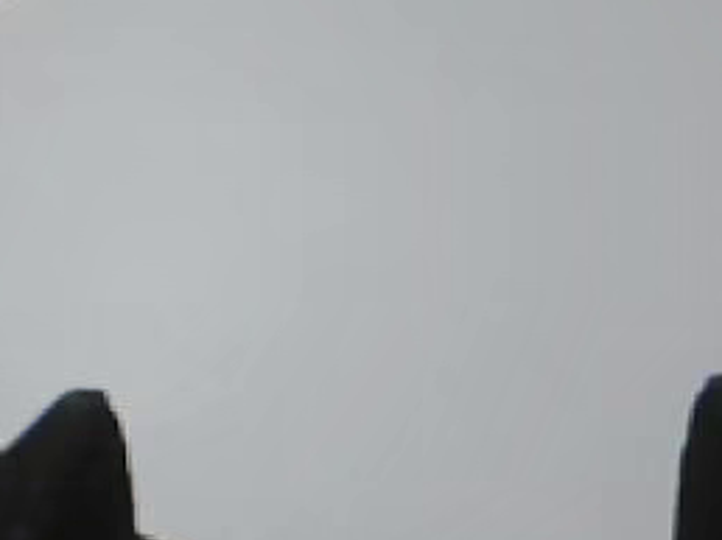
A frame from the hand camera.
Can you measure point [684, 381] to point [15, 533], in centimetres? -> About 26.7 centimetres
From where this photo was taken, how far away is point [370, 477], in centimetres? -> About 32.8 centimetres
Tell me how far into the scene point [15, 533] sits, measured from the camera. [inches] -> About 3.7 inches
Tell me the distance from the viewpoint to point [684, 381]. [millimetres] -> About 340 millimetres
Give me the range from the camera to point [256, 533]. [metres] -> About 0.323 metres
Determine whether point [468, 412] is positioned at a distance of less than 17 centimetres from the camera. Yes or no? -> No
